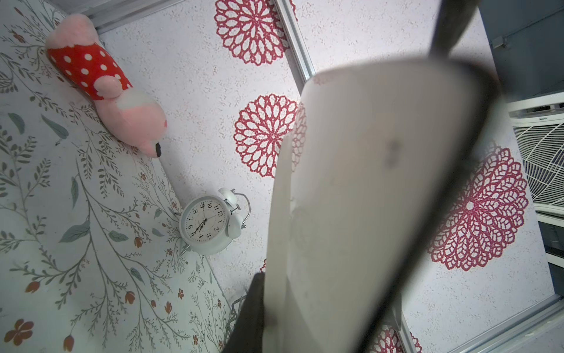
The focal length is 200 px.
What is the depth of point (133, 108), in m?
0.31
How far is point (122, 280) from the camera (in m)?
0.25
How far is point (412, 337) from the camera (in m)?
0.62
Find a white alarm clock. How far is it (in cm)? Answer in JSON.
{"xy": [212, 223], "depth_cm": 40.9}
